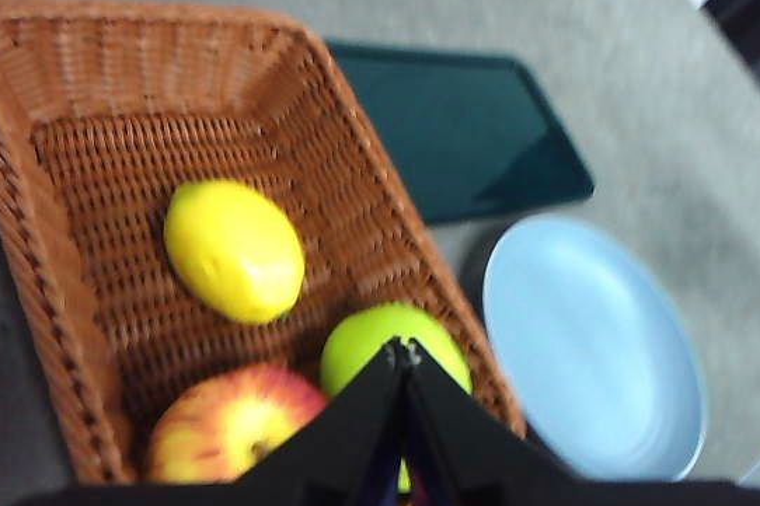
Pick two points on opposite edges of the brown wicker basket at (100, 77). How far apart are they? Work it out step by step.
Actual span ≈ 19.7 cm
Edge pixels: (19, 291), (394, 171)
Span in the image = √((394 - 19)² + (291 - 171)²) = 394 px
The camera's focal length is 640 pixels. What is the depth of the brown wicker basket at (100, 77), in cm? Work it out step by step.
Distance from the camera = focal length · actual span / span in the image = 640 · 19.7 / 394 = 32.0 cm
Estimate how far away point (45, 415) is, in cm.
27.6
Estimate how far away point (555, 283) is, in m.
0.487
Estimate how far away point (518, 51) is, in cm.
63.3
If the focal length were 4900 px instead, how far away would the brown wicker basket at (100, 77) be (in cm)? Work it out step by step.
Distance from the camera = focal length · actual span / span in the image = 4900 · 19.7 / 394 = 245.0 cm
